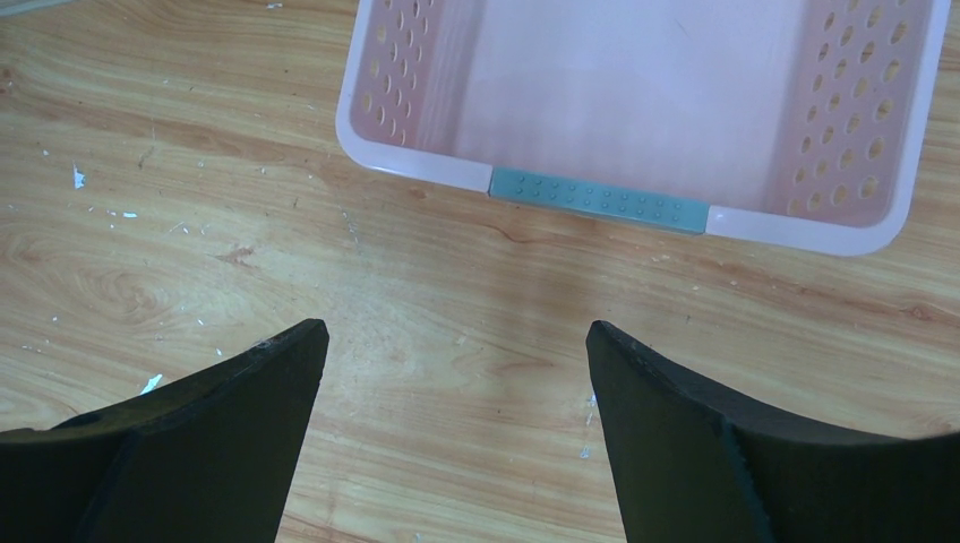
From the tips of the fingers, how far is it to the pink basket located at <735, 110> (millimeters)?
202

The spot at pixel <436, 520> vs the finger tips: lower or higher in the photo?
lower

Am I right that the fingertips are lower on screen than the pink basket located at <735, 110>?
yes

